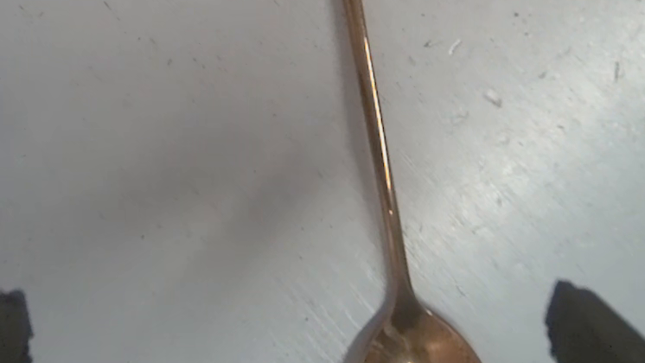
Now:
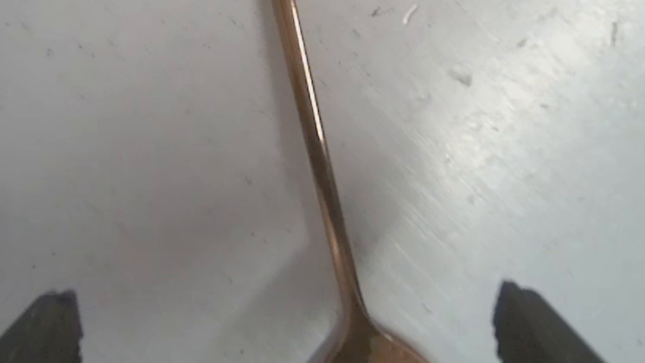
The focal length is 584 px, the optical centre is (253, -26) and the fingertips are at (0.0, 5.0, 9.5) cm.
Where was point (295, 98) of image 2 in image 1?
[363, 109]
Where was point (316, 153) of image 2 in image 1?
[377, 154]
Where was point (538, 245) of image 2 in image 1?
[553, 242]
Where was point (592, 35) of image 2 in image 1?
[599, 72]
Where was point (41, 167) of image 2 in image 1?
[155, 154]
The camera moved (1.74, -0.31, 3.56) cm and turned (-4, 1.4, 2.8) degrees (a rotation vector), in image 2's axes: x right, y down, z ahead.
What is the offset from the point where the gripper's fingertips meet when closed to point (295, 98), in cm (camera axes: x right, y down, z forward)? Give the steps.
Same point in image 1: (363, 109)
Lens distortion: small
Corrected for the turn = (363, 109) rotated by (4, -1.4, -2.8) degrees = (352, 61)
Disparity in x = 352 - 295 = 57 px
Pixels from centre = 352 - 253 = 99 px
Depth = (focal length × move right - pixels from centre × move ahead) / disparity = (584 × 1.74 - 99 × 3.56) / 57 = (1016.16 - 352.44) / 57 = 663.72 / 57 = 11.6 cm
Right of the camera ≈ 0.8 cm
Down from the camera ≈ 2.3 cm
Offset = (right, down, depth) - fingertips = (0.8, 2.3, 11.6) - (0.0, 5.0, 9.5) = (0.8, -2.7, 2.1) cm
Between the fingers? no
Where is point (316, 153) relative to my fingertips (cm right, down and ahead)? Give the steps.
Same point in image 1: (377, 154)
Lens distortion: small
Corrected for the turn = (377, 154) rotated by (4, -1.4, -2.8) degrees = (367, 104)
Disparity in x = 367 - 316 = 51 px
Pixels from centre = 367 - 253 = 114 px
Depth = (focal length × move right - pixels from centre × move ahead) / disparity = (584 × 1.74 - 114 × 3.56) / 51 = (1016.16 - 405.84) / 51 = 610.32 / 51 = 12.0 cm
Right of the camera ≈ 1.3 cm
Down from the camera ≈ 3.4 cm
Offset = (right, down, depth) - fingertips = (1.3, 3.4, 12.0) - (0.0, 5.0, 9.5) = (1.3, -1.6, 2.5) cm
Between the fingers? no
